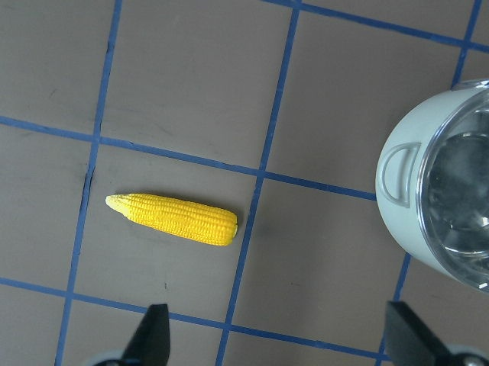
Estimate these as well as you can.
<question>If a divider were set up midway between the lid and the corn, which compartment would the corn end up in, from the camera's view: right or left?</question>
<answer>left</answer>
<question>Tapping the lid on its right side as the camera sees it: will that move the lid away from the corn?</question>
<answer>no</answer>
